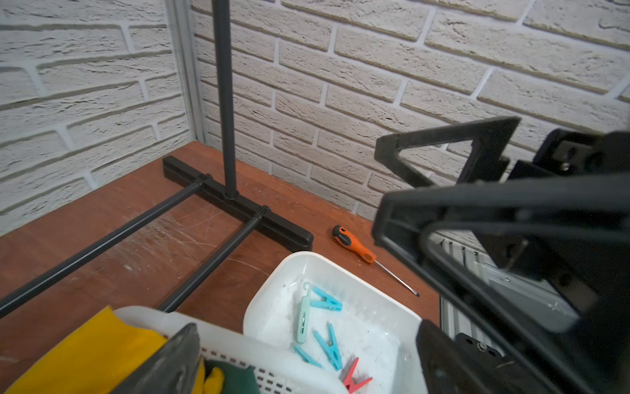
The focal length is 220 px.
> Which way is the red clothespin at (350,381) from the fingertips, left or right, and how far?
[a] right by 5.4 centimetres
[b] left by 5.4 centimetres
[a]
> Point the gripper at the red clothespin at (350,381): going by the camera picture, up or down?
[a] down
[b] up
[a]
> Give the along-axis distance from the fingertip plane to the red clothespin at (350,381).
[a] 17.9 centimetres
[b] 10.2 centimetres
[b]
